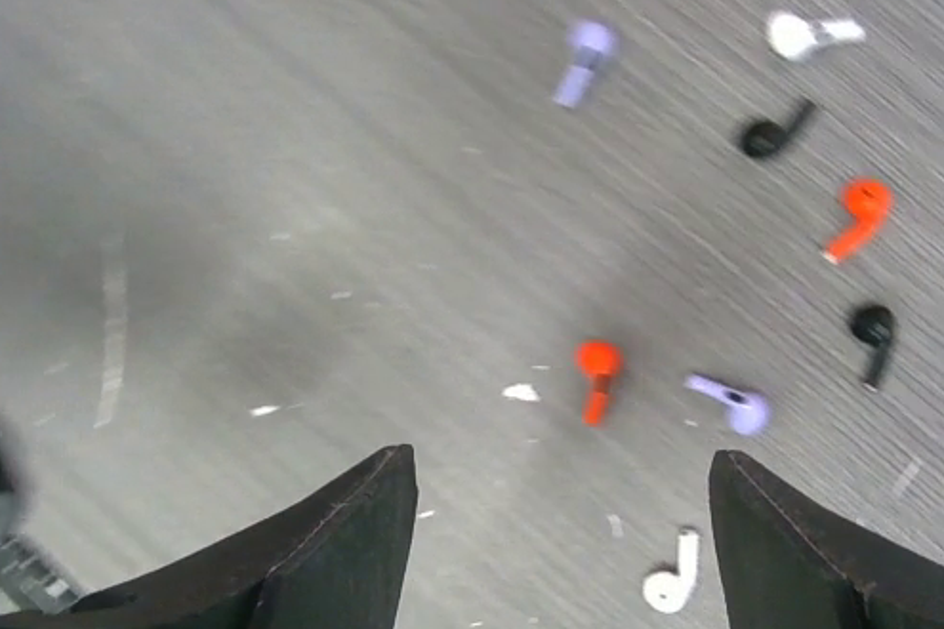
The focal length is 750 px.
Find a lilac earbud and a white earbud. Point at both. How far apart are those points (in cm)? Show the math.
Lilac earbud: at (592, 40), depth ~ 27.8 cm
White earbud: at (668, 589), depth ~ 28.8 cm
Gap across the image ~ 20.9 cm
Depth gap = 28.8 - 27.8 = 1.0 cm
Total distance = sqrt(gap across the image**2 + depth gap**2) = sqrt(20.9**2 + 1.0**2) = 20.9 cm
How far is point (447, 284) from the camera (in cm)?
29.8
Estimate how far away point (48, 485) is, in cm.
31.7
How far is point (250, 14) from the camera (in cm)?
29.9
